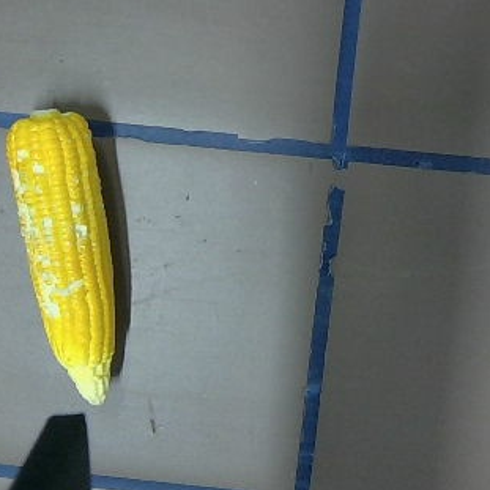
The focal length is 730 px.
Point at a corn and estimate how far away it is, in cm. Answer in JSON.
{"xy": [49, 152], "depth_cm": 40.2}
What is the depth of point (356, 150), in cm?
44.1
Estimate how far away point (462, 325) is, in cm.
45.6
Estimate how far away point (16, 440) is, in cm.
48.2
